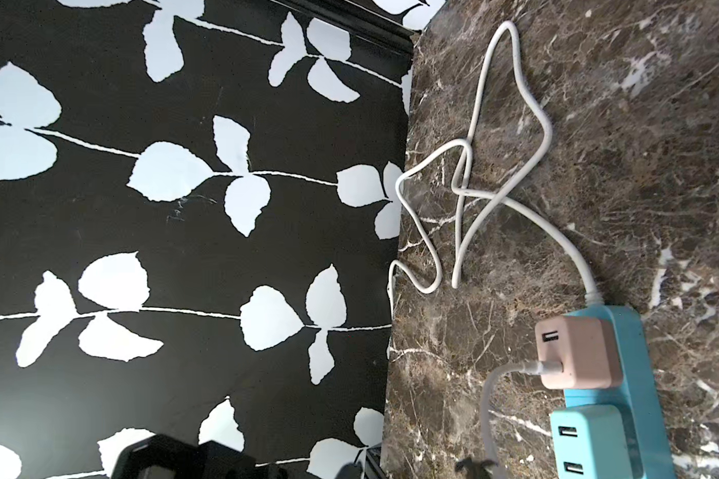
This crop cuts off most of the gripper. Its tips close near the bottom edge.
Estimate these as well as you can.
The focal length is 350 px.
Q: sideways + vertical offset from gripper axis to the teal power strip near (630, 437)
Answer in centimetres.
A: It's 13.3 centimetres right and 8.8 centimetres down.
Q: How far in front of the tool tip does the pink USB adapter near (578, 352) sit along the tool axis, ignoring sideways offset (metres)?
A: Roughly 0.101 metres.
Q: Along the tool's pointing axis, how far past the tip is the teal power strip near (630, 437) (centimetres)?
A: That'd be 8.5 centimetres.
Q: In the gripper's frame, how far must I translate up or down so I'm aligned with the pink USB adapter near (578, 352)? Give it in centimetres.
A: It's 4.1 centimetres down in the gripper's frame.
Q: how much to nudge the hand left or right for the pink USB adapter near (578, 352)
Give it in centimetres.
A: I'd say 9.8 centimetres right.
